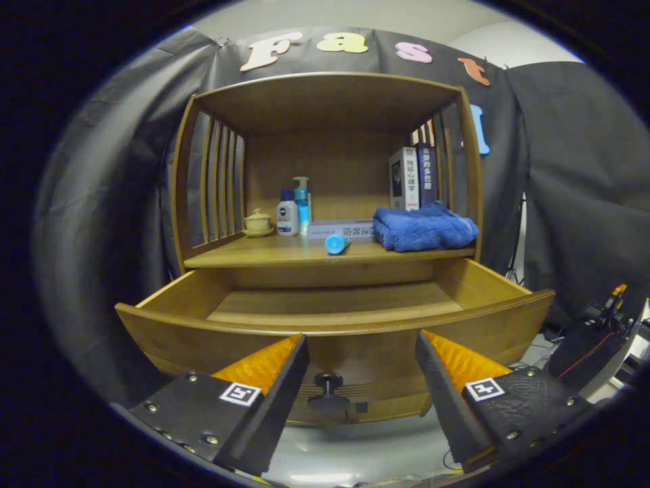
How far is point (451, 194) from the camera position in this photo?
450 millimetres

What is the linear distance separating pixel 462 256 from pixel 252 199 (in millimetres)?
676

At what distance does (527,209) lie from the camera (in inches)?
28.86

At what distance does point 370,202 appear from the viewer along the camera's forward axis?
708 millimetres

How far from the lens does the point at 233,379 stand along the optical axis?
0.276ft

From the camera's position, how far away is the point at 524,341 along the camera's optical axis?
0.588 ft

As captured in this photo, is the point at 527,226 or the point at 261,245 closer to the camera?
the point at 261,245

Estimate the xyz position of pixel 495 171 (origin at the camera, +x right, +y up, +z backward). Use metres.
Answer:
(0.708, 0.378, -0.695)

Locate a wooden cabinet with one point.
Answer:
(330, 102)

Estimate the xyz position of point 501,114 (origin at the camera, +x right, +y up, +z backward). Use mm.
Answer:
(796, 753, -621)

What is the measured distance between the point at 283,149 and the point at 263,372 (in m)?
0.758

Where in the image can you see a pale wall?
(357, 17)

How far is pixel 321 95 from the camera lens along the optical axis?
0.418 metres

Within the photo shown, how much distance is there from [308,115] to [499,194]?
2.721ft

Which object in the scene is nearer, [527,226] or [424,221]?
[424,221]

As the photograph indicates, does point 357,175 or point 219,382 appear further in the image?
point 357,175

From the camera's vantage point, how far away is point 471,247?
1.203ft

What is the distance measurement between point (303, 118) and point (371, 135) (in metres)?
0.242

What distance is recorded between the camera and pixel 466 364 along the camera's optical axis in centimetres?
8.2

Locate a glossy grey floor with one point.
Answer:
(344, 454)
